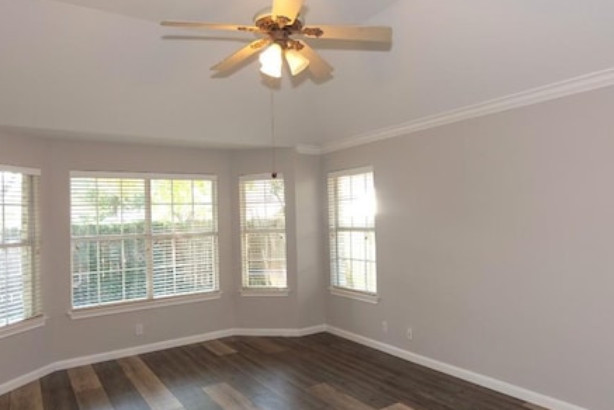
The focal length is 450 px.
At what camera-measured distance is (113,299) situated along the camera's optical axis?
18.3 feet

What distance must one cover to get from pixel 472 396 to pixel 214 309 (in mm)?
3552

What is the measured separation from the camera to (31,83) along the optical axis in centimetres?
406

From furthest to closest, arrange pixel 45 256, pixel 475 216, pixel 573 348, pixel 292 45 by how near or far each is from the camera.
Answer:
pixel 45 256 > pixel 475 216 > pixel 573 348 > pixel 292 45

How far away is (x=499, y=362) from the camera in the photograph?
3919 mm

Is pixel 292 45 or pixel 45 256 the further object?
pixel 45 256

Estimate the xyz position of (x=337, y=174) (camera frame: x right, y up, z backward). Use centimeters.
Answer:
(43, 41, -601)

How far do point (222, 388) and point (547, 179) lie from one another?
11.5 feet

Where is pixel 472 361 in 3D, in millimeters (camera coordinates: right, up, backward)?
(1594, -1502, -4172)

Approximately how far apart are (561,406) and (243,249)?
13.6 ft

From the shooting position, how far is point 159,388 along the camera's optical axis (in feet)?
14.7

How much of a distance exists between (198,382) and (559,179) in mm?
3838

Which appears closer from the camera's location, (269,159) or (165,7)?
(165,7)

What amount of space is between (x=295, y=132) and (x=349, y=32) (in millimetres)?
3213

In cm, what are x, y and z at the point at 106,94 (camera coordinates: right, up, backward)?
(-189, 105, -440)

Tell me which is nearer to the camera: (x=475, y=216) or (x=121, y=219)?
(x=475, y=216)

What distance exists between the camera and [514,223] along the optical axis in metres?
3.78

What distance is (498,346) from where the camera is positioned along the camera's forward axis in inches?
155

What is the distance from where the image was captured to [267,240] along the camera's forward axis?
6192 millimetres

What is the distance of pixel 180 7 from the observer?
3597 millimetres

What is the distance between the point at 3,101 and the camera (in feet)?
13.7

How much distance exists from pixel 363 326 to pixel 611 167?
3435 millimetres

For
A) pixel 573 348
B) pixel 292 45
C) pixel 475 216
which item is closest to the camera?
pixel 292 45
